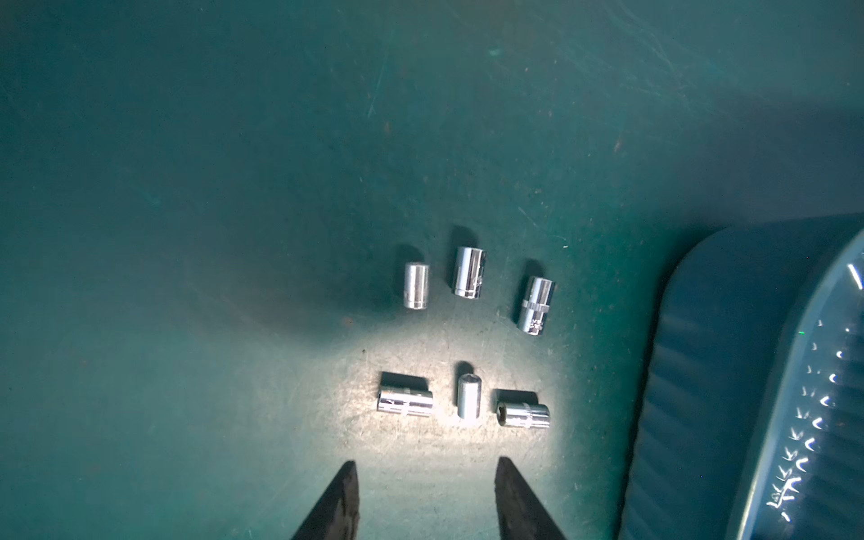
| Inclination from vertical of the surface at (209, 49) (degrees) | 90 deg |
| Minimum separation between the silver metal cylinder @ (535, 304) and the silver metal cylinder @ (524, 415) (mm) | 37 mm |
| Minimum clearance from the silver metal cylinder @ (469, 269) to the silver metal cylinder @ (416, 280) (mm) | 12 mm |
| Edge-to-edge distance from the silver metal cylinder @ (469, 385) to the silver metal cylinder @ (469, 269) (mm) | 38 mm |
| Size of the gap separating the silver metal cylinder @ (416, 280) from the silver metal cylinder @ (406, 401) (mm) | 36 mm |
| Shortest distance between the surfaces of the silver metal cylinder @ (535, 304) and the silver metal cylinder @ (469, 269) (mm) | 24 mm |
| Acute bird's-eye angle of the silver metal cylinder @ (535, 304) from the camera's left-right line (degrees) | 75 deg |
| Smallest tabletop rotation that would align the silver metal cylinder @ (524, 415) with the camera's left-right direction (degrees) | 7 deg |
